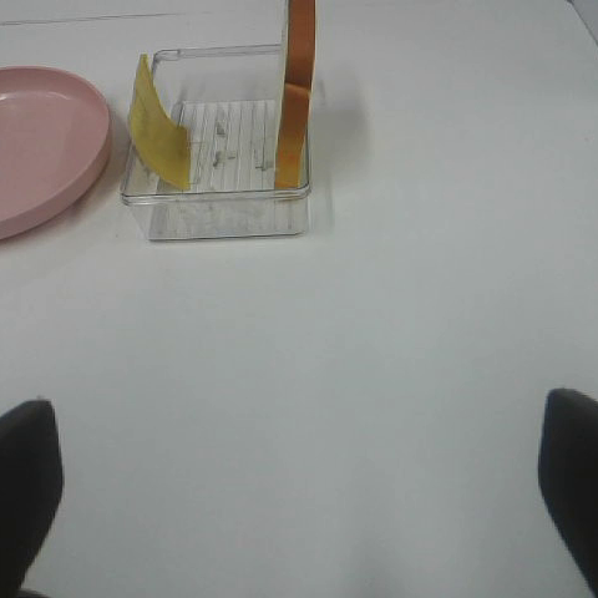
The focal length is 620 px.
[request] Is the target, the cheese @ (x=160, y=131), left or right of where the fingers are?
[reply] Left.
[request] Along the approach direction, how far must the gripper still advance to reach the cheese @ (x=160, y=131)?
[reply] 407 mm.
